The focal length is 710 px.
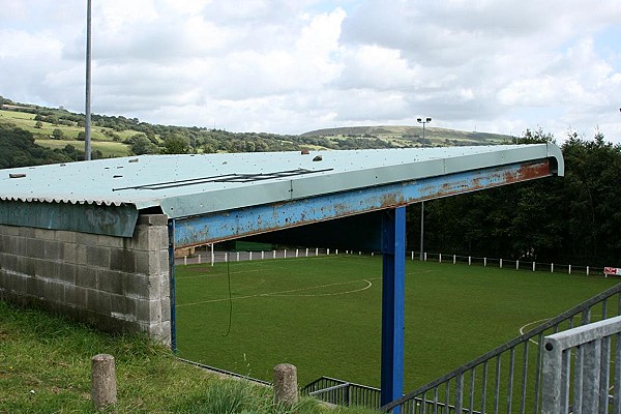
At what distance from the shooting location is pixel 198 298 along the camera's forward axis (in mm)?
32031

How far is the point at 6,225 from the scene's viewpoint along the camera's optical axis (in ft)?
34.5

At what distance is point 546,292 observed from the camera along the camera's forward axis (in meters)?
34.3

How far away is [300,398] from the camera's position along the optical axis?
643cm

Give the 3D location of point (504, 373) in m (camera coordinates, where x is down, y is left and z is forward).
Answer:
(4.37, -5.10, 18.70)

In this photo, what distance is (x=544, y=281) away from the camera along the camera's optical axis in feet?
127

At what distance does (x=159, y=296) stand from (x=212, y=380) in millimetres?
1315

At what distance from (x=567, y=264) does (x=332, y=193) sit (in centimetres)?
3764

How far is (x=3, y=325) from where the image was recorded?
9180mm

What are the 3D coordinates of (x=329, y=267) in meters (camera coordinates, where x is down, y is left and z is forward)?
(3.76, -1.19, 44.22)

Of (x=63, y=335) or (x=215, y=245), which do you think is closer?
(x=63, y=335)

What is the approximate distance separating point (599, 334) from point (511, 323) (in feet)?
80.5

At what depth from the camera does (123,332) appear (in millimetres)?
8430

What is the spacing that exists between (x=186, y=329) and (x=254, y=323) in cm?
263

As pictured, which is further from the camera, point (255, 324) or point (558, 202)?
point (558, 202)

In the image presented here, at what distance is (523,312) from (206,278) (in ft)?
57.2

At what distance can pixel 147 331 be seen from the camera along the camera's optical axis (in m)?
8.18

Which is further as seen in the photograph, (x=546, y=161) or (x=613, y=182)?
(x=613, y=182)

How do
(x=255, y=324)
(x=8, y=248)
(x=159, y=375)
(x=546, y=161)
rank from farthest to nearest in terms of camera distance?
(x=255, y=324) → (x=546, y=161) → (x=8, y=248) → (x=159, y=375)

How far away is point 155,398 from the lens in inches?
257

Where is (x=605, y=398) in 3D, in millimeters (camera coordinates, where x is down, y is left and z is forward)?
(983, -1512, 3643)

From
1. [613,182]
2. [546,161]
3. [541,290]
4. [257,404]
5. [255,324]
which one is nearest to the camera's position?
[257,404]

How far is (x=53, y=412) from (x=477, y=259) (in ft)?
147
